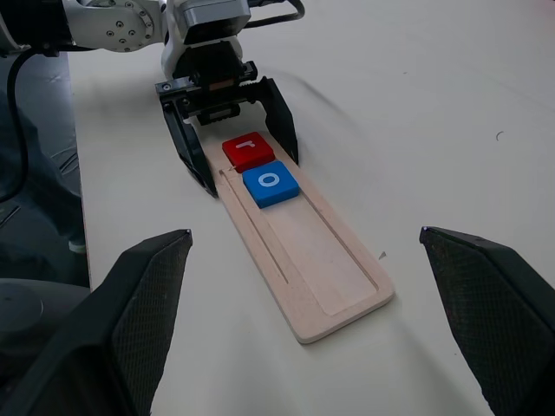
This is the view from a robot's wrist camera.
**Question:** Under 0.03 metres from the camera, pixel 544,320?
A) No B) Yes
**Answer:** A

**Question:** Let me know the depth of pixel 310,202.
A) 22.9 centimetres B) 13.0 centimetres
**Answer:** A

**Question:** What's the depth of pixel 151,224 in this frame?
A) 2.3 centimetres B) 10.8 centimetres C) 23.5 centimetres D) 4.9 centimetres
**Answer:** C

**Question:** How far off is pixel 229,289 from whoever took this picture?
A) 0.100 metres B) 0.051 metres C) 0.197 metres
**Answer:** C

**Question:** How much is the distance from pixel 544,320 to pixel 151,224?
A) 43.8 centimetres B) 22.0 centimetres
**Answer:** B

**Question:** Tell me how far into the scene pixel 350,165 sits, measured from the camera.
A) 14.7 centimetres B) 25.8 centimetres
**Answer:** B

